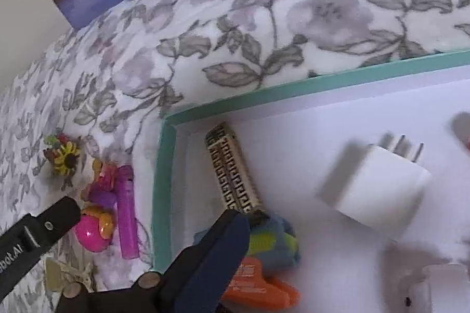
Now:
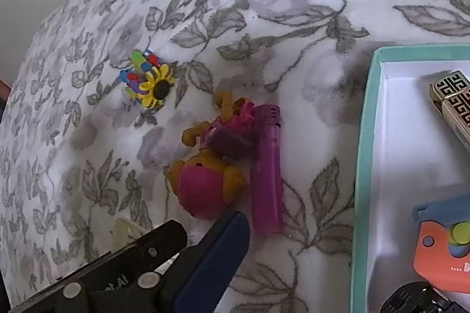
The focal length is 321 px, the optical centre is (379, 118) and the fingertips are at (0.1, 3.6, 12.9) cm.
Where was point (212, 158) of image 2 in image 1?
[95, 209]
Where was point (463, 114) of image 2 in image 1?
[215, 160]
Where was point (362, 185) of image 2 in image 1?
[155, 225]
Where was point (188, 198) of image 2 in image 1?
[83, 239]
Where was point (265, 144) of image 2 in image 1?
[123, 195]
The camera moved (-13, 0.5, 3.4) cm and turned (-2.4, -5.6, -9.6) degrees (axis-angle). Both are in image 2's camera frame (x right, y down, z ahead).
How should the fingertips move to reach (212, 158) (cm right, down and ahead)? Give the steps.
Same point in image 1: (95, 209)
Lens distortion: too large to triangulate
Estimated depth ≈ 16.6 cm
Right of the camera ≈ -9.6 cm
Down from the camera ≈ 2.3 cm
Offset = (right, down, depth) - fingertips = (-9.6, 2.3, 16.6) - (0.1, 3.6, 12.9) = (-9.7, -1.3, 3.7) cm
Would the fingertips close on that exact spot? no
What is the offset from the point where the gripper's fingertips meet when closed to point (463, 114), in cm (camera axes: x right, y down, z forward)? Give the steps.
Same point in image 1: (215, 160)
Lens distortion: too large to triangulate
Estimated depth ≈ 15.8 cm
Right of the camera ≈ 4.3 cm
Down from the camera ≈ -0.2 cm
Offset = (right, down, depth) - fingertips = (4.3, -0.2, 15.8) - (0.1, 3.6, 12.9) = (4.2, -3.8, 2.9) cm
Would the fingertips close on that exact spot? no
